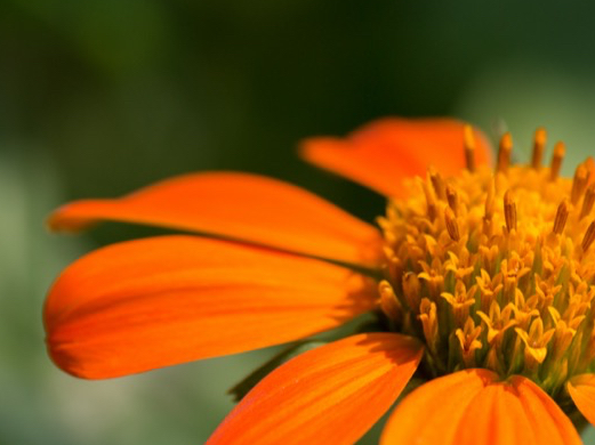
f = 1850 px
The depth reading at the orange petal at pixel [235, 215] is 15.2 cm.
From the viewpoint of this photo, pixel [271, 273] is 14.6 cm away.
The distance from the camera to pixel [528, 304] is 14.1 cm.
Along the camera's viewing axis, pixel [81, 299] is 13.9 cm out.
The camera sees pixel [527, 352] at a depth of 13.8 cm.
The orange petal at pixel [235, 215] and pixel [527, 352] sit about 3.0 cm from each other.
